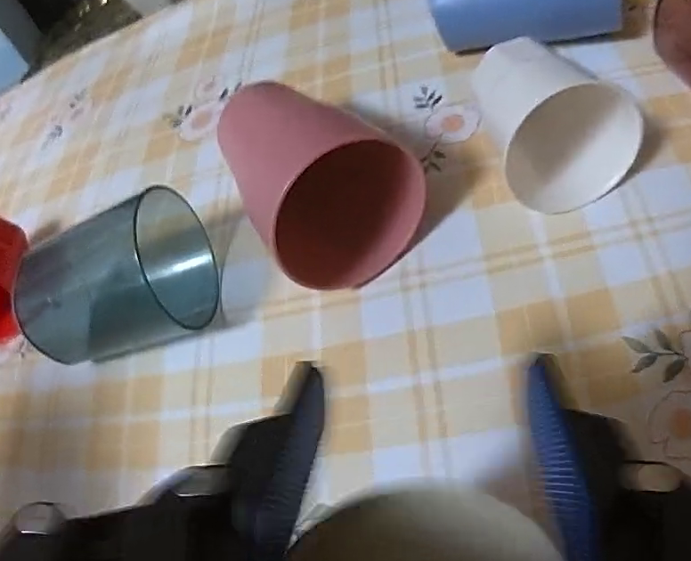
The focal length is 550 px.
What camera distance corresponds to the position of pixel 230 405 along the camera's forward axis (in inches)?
9.56

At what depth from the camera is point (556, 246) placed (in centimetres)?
22.7

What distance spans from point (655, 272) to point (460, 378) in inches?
3.68

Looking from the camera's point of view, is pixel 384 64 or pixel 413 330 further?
pixel 384 64

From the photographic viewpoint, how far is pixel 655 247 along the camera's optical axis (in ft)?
0.687

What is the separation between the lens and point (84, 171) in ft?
1.280

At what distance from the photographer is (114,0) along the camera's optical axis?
26.35 inches

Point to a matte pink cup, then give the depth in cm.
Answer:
(321,189), 27.5 cm

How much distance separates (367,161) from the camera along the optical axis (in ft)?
0.842

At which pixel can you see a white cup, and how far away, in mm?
(565, 131), 216 mm

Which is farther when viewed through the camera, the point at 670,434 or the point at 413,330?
the point at 413,330

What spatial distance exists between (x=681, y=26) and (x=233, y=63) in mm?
311

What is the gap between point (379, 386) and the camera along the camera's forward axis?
22.3 cm

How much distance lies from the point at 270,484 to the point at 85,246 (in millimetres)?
188

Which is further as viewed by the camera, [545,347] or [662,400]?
[545,347]

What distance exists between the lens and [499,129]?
0.212m

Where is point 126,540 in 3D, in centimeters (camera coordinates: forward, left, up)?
(7.0, 3.3, -3.8)

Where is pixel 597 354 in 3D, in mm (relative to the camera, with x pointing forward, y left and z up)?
(197, -97, -30)

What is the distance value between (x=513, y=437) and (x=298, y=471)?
119 mm
